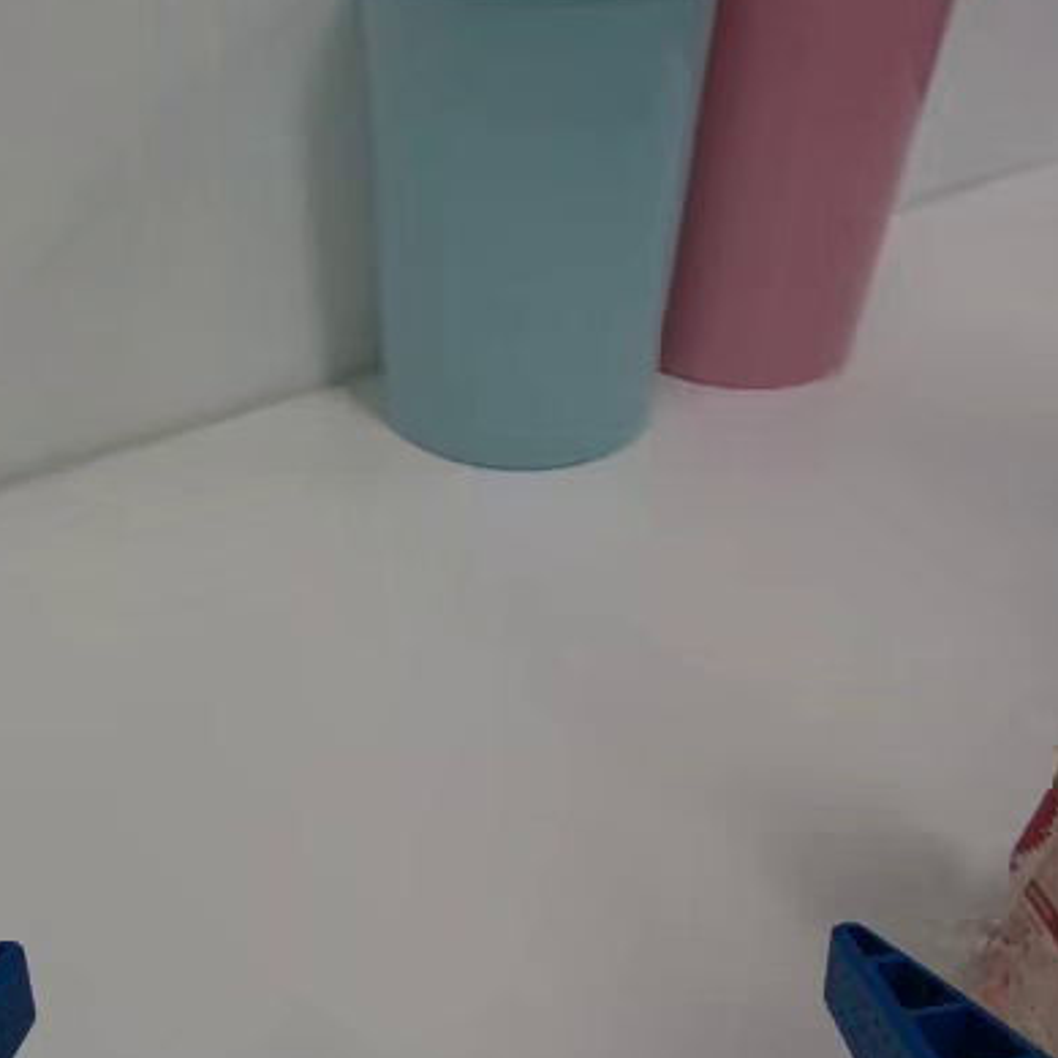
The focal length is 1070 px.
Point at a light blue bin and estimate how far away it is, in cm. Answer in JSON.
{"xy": [531, 134], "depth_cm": 44.8}
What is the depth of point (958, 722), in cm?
40.4
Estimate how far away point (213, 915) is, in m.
0.339
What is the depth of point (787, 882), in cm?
35.0
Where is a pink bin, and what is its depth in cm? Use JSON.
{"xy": [825, 44], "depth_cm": 49.9}
